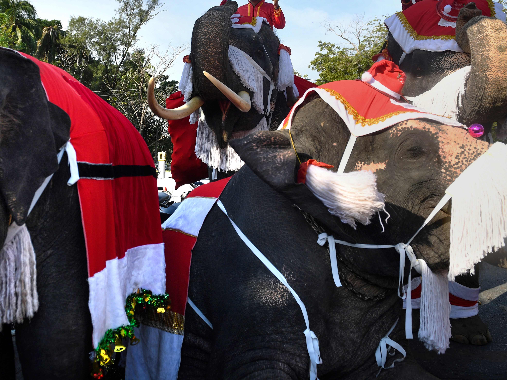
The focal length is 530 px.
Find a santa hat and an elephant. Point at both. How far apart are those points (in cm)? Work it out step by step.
Santa hat: pixel (385, 78), depth ≈ 299.3 cm
Elephant: pixel (485, 111), depth ≈ 303.5 cm
Gap across the image ≈ 60.6 cm
Depth gap = 303.5 - 299.3 = 4.2 cm
Distance = sqrt(gap across the image^2 + depth gap^2) = sqrt(60.6^2 + 4.2^2) = 60.7 cm
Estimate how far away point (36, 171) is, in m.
2.237
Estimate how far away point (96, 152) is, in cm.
274.4
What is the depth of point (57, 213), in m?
2.533
